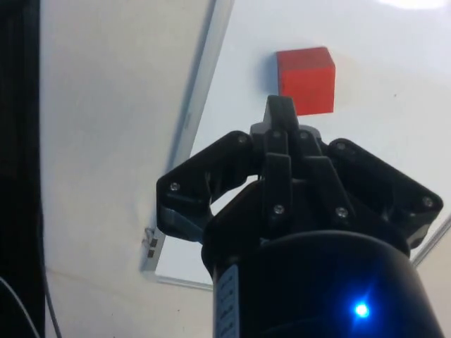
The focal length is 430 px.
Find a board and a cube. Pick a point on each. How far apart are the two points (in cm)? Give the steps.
Board: pixel (395, 106), depth ≈ 47.7 cm
Cube: pixel (304, 79), depth ≈ 39.7 cm
Offset across the image ≈ 11.5 cm
Depth offset = 47.7 - 39.7 = 8.0 cm
Straight-line distance = sqrt(offset across the image^2 + depth offset^2) = sqrt(11.5^2 + 8.0^2) = 14.0 cm
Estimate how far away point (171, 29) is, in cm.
42.8
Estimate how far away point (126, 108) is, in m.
0.487
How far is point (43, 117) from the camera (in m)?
0.495
